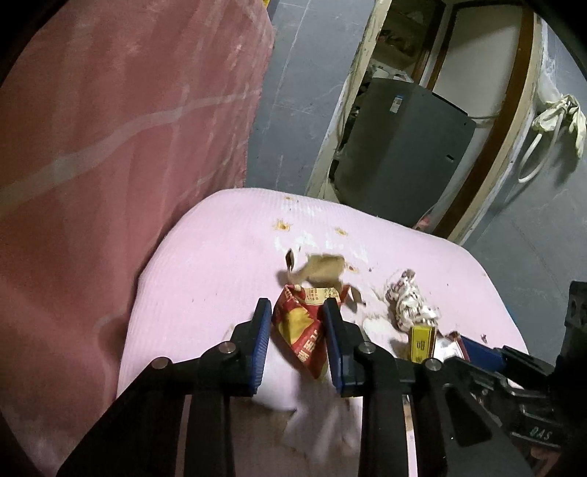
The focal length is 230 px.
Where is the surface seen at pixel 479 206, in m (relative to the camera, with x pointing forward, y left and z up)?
(0.706, -0.787, 0.173)

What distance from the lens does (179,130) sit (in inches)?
5.29

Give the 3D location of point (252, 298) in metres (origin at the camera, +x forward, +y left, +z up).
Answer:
(0.142, 0.027, -0.034)

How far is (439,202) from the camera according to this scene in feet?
3.630

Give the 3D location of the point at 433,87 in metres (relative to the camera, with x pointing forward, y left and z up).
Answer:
(1.157, -1.077, 1.233)

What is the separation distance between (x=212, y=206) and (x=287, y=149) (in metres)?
0.442

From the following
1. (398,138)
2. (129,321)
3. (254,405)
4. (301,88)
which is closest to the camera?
(254,405)

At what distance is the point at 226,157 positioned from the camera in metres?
0.323

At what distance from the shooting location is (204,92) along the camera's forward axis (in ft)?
0.477

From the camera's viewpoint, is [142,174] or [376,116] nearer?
[142,174]

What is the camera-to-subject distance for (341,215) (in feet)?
0.856

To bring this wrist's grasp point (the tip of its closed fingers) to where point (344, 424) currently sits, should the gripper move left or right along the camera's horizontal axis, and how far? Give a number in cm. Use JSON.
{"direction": "right", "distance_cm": 2.8}

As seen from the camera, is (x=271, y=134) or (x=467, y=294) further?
(x=271, y=134)

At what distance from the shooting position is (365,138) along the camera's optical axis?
1.117m

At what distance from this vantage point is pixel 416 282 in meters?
0.217

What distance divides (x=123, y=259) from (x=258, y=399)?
0.372 feet

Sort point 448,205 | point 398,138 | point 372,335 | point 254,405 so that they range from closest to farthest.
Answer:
point 254,405 → point 372,335 → point 398,138 → point 448,205

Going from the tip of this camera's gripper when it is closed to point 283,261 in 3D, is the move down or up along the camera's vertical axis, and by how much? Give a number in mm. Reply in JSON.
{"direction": "up", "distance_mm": 24}

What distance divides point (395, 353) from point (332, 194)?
1.392 metres

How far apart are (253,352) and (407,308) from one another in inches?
5.26

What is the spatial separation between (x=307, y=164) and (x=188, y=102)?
1.724 ft

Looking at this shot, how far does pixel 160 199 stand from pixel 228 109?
158mm

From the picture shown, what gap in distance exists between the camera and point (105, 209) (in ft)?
0.251

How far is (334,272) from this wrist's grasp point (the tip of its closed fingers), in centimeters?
3.9

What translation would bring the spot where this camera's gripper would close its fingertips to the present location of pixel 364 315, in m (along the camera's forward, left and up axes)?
(0.033, -0.055, -0.018)

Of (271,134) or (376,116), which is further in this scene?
(376,116)

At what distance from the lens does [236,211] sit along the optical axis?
208 mm
